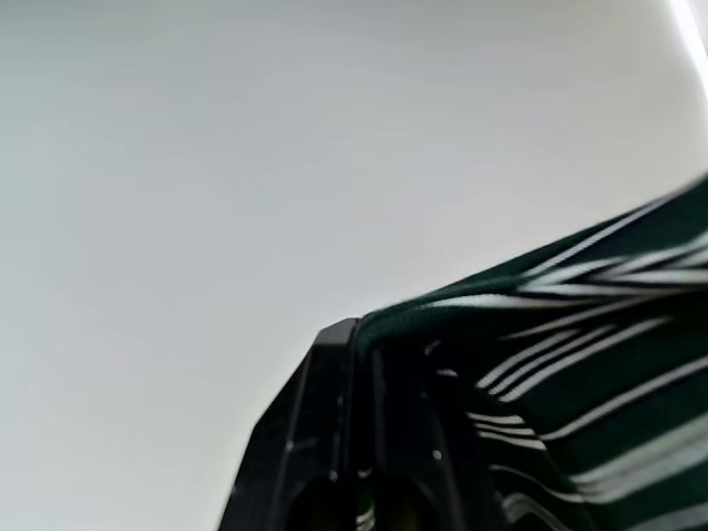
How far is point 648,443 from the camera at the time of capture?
0.10 m

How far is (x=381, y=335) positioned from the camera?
7.4 centimetres

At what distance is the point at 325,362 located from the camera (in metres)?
0.07

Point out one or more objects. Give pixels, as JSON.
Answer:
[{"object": "striped t-shirt", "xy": [577, 370]}]

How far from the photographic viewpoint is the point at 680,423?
0.324 feet

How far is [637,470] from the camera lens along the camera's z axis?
101 millimetres

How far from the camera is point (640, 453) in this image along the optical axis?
100mm

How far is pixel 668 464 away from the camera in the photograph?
10.1cm
